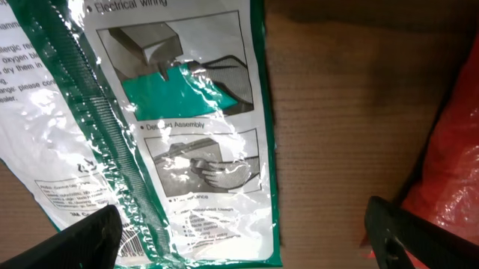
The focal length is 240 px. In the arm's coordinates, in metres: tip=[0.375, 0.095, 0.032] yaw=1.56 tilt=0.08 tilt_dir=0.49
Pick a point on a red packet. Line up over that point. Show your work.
Red packet: pixel (449, 149)
Going straight down, the gripper lands at: (235, 175)
Error right in the image ≈ 0.100 m
Error up in the image ≈ 0.016 m
Image right, in the arm's axes = (cos(yaw), sin(yaw)) = (cos(1.56), sin(1.56)) = (0.011, 1.000)
Image up, in the arm's axes = (-sin(yaw), cos(yaw)) = (-1.000, 0.011)
Move = error right × image right + error up × image up = 0.100 × (0.011, 1.000) + 0.016 × (-1.000, 0.011) = (-0.015, 0.100) m
Goal = tip + move = (0.375, 0.095) + (-0.015, 0.100) = (0.360, 0.195) m
Length of the move = √((-0.015)² + 0.100²) = 0.101 m
Lined up before moving (within 0.02 m)? 0.101 ≥ 0.02, so no
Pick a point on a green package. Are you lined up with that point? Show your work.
Green package: pixel (187, 112)
Going straight down, the gripper lands at: (235, 175)
Error right in the image ≈ -0.019 m
Error up in the image ≈ 0.036 m
Image right, in the arm's axes = (cos(yaw), sin(yaw)) = (cos(1.56), sin(1.56)) = (0.011, 1.000)
Image up, in the arm's axes = (-sin(yaw), cos(yaw)) = (-1.000, 0.011)
Move = error right × image right + error up × image up = -0.019 × (0.011, 1.000) + 0.036 × (-1.000, 0.011) = (-0.036, -0.019) m
Goal = tip + move = (0.375, 0.095) + (-0.036, -0.019) = (0.339, 0.076) m
Length of the move = √((-0.036)² + (-0.019)²) = 0.041 m
Lined up (within 0.02 m)? 0.041 ≥ 0.02, so no
